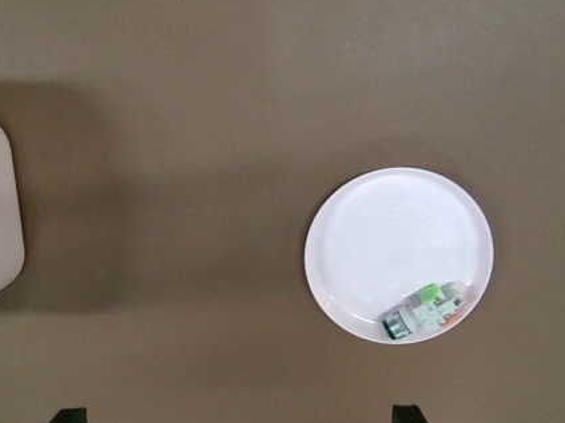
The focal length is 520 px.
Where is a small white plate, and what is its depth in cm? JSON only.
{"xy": [400, 230], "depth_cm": 52.2}
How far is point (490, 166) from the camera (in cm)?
50.1
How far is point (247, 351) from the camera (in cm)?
57.7
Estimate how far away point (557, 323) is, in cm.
53.2
